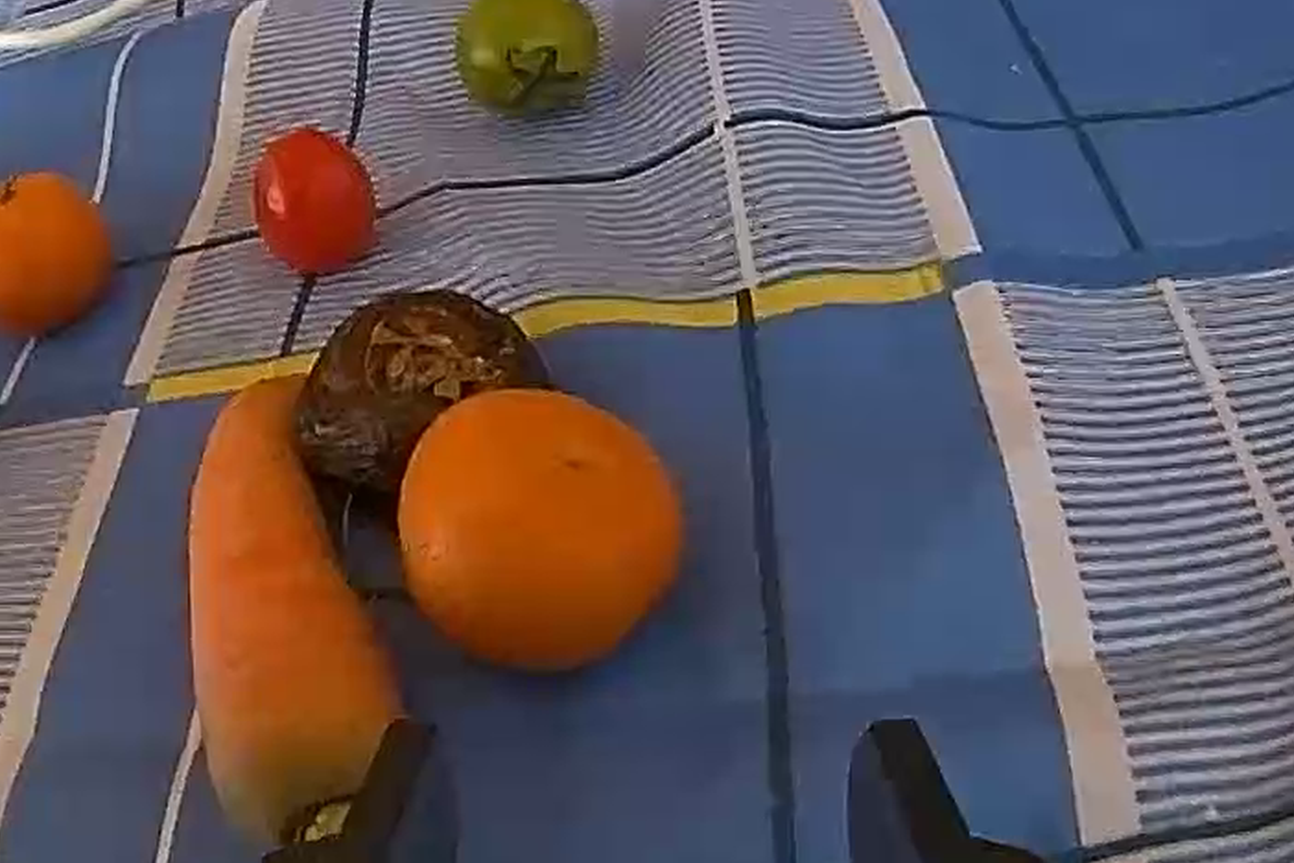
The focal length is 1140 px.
1. The green round fruit at 526,43 or the large round orange fruit at 537,509: which one is farther away from the camera?
A: the green round fruit
B: the large round orange fruit
A
2. Who's closer to the camera, the dark rough-skinned round fruit at 402,360 or the long orange carrot?
A: the long orange carrot
B: the dark rough-skinned round fruit
A
3. Planning a pinch grasp: is the large round orange fruit at 537,509 narrower than the 80 mm finger gap?
A: Yes
B: No
A
